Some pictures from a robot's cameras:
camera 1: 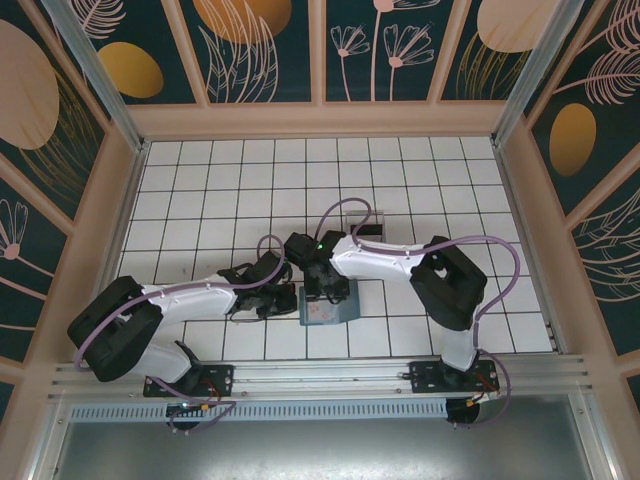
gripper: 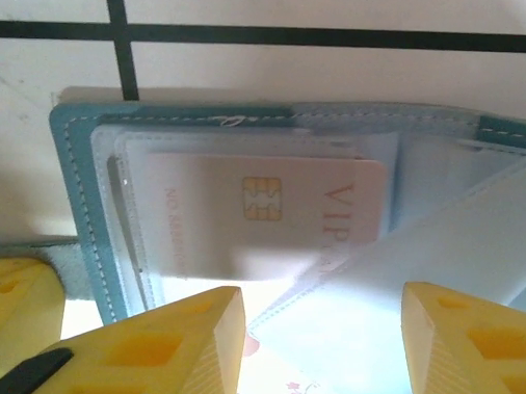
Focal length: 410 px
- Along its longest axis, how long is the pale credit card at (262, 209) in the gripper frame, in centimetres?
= 5.8
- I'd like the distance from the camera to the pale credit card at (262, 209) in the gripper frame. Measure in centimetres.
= 9.6
